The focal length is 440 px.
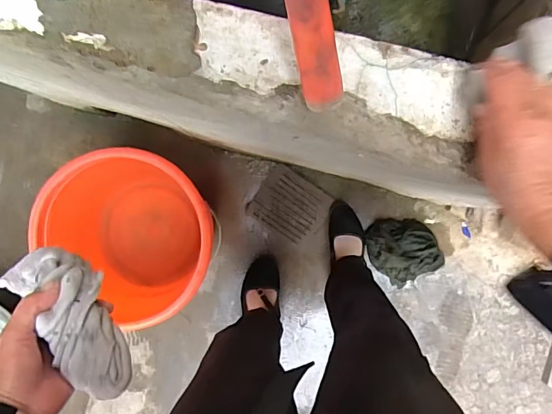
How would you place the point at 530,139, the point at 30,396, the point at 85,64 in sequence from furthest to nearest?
the point at 85,64, the point at 30,396, the point at 530,139

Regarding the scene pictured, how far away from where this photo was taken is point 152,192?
3.329 feet

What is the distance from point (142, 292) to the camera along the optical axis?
1.04 meters

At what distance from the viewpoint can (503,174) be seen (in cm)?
32.8

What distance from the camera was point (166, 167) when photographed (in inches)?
32.07

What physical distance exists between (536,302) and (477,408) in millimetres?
927

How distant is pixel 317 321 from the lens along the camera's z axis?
43.33 inches

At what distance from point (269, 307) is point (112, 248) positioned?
387 mm

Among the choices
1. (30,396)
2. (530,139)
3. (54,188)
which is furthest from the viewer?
(54,188)

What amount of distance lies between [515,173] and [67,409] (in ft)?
3.98

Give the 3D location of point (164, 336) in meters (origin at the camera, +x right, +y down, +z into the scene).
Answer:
(-0.279, 0.326, 1.114)

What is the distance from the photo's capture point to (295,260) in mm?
1107

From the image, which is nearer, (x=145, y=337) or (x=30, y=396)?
(x=30, y=396)

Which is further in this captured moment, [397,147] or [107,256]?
[107,256]

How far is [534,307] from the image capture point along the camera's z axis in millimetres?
333

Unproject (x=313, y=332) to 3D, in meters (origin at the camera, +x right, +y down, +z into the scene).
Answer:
(0.095, 0.315, 1.098)

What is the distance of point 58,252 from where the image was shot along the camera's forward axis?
0.44 meters

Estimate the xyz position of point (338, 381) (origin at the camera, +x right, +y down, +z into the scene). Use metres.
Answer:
(0.079, 0.220, 0.549)

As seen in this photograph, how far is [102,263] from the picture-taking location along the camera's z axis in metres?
1.01

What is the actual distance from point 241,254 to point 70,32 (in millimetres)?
762

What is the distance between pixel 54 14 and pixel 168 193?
642 mm

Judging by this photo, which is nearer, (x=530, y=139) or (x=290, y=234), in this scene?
(x=530, y=139)

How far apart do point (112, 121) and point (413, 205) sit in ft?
2.63
